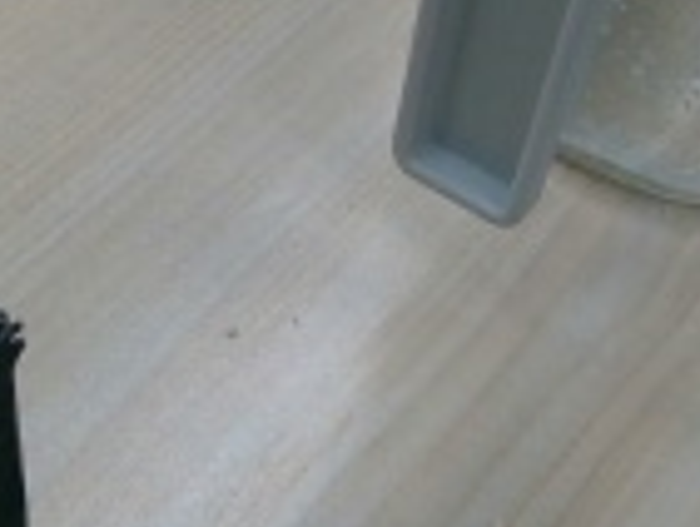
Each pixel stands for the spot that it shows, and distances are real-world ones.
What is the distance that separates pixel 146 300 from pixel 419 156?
0.164 feet

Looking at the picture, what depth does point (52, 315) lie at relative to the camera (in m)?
0.168

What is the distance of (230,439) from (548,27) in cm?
7.3

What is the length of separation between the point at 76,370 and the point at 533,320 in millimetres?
72

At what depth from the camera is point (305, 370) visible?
6.51 inches

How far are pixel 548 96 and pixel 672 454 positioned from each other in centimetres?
5.9

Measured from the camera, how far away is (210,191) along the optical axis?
7.31 inches

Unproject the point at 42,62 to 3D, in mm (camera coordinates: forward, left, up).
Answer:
(201, 58, 37)

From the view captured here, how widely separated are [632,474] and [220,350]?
64mm

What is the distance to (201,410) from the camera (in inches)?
6.30

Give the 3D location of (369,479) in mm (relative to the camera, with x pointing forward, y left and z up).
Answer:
(155, -3, -31)

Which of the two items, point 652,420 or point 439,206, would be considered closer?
point 652,420

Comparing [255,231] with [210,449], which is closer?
[210,449]

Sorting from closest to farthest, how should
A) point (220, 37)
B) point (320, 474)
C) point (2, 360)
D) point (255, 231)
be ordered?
1. point (2, 360)
2. point (320, 474)
3. point (255, 231)
4. point (220, 37)

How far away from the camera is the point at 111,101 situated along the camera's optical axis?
0.644ft

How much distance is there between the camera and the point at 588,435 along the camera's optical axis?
0.530 ft

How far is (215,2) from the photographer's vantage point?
215 mm

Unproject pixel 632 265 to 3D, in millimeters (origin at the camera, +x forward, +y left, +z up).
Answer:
(182, -47, -1)

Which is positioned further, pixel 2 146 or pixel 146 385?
pixel 2 146

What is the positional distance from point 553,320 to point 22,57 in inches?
4.29

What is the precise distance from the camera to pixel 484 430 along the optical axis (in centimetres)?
16.1

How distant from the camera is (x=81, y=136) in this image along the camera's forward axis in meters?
0.191

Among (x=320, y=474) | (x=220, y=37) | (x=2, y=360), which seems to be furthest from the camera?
(x=220, y=37)
